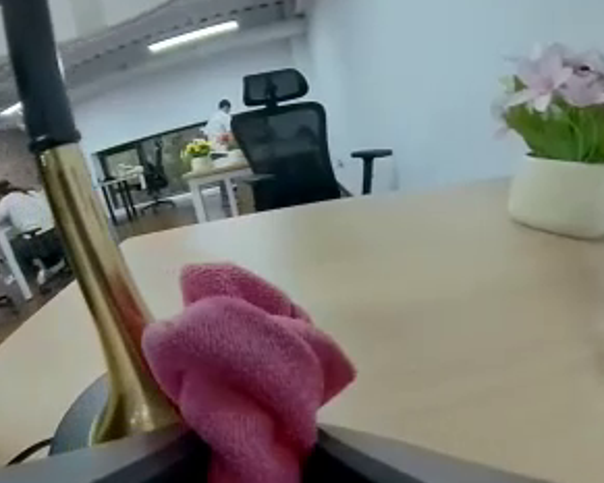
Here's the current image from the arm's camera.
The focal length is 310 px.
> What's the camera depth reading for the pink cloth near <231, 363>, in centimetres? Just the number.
8.2
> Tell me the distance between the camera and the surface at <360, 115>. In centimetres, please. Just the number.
233.9
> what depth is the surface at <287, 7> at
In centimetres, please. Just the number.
377.7
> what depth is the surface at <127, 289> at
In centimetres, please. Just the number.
9.9
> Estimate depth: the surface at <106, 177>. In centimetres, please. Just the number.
419.0
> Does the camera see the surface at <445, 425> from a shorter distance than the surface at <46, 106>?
no
